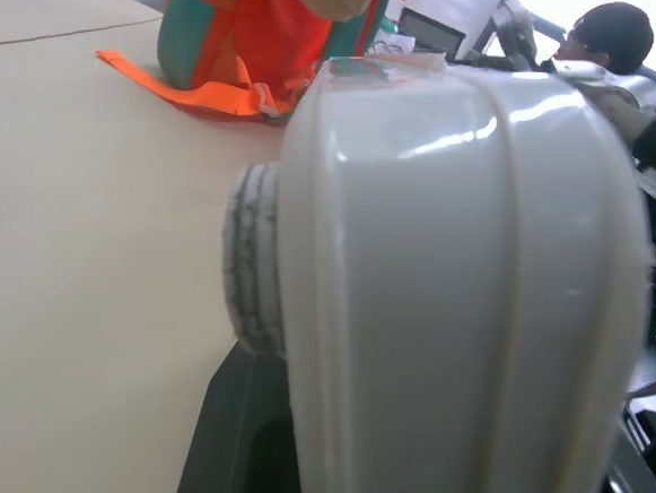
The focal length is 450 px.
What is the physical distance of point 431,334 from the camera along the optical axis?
0.06 meters

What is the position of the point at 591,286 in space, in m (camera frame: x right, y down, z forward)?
(0.035, 0.005, 0.059)

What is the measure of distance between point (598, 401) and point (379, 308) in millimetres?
32

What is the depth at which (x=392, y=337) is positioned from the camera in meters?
0.06

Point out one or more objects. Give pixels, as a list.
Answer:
- box (461,271)

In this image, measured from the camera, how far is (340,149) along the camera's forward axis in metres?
0.06

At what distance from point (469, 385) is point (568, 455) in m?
0.02

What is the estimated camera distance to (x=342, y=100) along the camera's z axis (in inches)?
2.60

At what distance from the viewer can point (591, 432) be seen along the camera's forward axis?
6.1 cm

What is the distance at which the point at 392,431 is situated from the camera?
60mm

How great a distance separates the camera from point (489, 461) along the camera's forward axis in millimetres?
64

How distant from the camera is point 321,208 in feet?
0.21

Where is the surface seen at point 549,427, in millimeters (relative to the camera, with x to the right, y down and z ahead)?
(31, 26, 62)

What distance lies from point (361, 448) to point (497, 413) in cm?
1.9

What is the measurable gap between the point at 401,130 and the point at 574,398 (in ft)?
0.14
